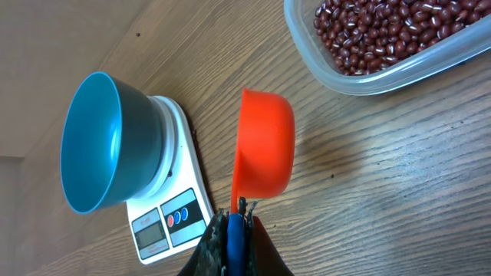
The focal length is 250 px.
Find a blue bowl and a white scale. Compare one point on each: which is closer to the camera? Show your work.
Blue bowl: pixel (111, 141), depth ≈ 37.3 cm
White scale: pixel (169, 208), depth ≈ 31.4 cm
Depths: 31.4 < 37.3
Closer to the camera: white scale
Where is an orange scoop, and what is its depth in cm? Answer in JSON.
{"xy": [265, 152], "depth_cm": 12.6}
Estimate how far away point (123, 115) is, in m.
0.250
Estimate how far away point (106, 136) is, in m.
0.371
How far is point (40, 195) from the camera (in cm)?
70.2
